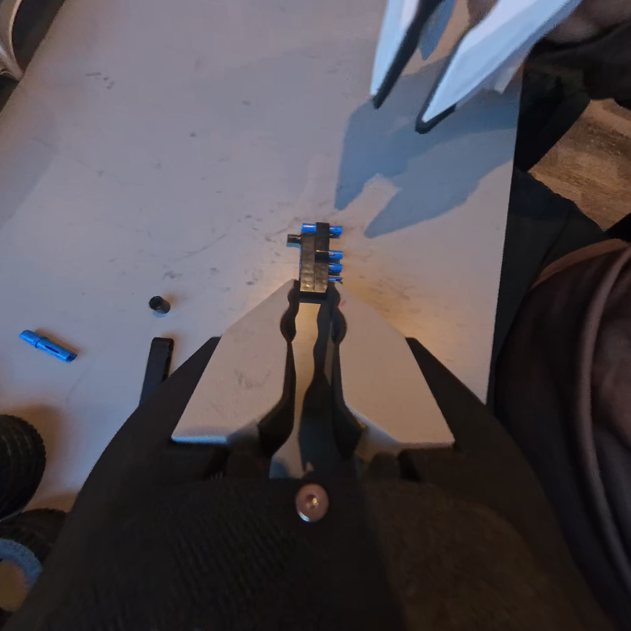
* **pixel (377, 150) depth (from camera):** 18.6 cm
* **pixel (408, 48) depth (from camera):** 11.2 cm
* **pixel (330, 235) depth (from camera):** 16.5 cm
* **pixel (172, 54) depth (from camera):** 18.1 cm
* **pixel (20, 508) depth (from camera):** 11.6 cm
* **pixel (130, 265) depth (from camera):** 14.6 cm
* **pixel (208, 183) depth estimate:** 16.3 cm
